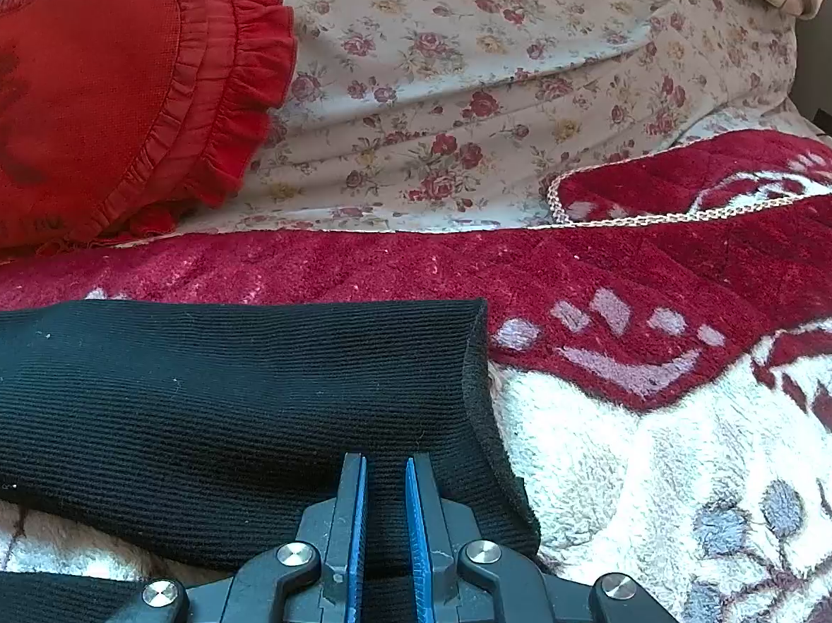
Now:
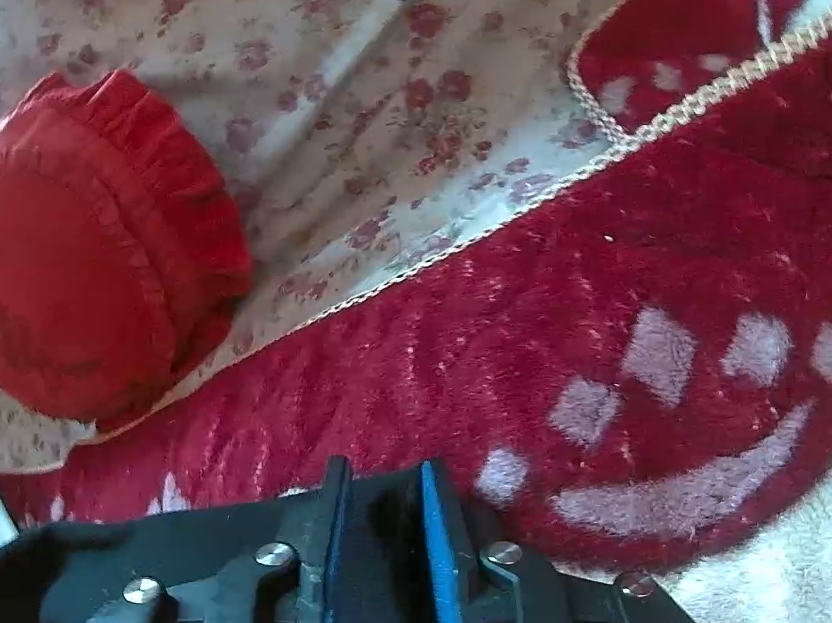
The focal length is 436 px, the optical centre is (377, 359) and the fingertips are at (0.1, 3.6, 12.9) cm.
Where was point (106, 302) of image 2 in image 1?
[114, 122]
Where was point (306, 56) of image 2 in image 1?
[393, 72]
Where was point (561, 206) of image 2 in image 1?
[548, 232]
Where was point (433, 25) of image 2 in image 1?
[484, 110]
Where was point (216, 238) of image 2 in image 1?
[231, 143]
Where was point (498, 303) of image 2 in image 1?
[506, 258]
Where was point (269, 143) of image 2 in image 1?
[323, 107]
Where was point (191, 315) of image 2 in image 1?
[160, 192]
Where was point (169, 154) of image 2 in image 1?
[270, 55]
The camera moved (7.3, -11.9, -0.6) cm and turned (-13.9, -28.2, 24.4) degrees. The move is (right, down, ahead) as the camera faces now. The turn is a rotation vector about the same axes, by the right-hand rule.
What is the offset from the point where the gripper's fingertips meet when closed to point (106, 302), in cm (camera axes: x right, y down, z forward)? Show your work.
Match in image 1: (114, 122)
Lens distortion: large, but it mostly cancels out here
Without the rotation = (114, 122) rotated by (13.9, 28.2, -24.4) degrees = (249, 118)
Shift in y = 118 - 302 = -184 px
Pixels from centre = 118 - 359 = -241 px
Depth = (focal length * move down - pixels from centre * move ahead) / shift = (436 * (-11.9) - (-241) * (-0.6)) / (-184) = (-5188.4 - 144.6) / (-184) = -5333 / (-184) = 29.0 cm
Right of the camera ≈ -21.1 cm
Down from the camera ≈ -4.5 cm
Offset = (right, down, depth) - fingertips = (-21.1, -4.5, 29.0) - (0.1, 3.6, 12.9) = (-21.2, -8.1, 16.1) cm
Between the fingers? no
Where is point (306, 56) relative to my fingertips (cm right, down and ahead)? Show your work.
Match in image 1: (393, 72)
Lens distortion: large, but it mostly cancels out here
Without the rotation = (393, 72) rotated by (13.9, 28.2, -24.4) degrees = (456, -171)
Shift in y = -171 - 56 = -227 px
Pixels from centre = -171 - 359 = -530 px
Depth = (focal length * move down - pixels from centre * move ahead) / shift = (436 * (-11.9) - (-530) * (-0.6)) / (-227) = (-5188.4 - 318) / (-227) = -5506.4 / (-227) = 24.3 cm
Right of the camera ≈ -4.8 cm
Down from the camera ≈ -20.8 cm
Offset = (right, down, depth) - fingertips = (-4.8, -20.8, 24.3) - (0.1, 3.6, 12.9) = (-4.9, -24.4, 11.4) cm
Between the fingers? no
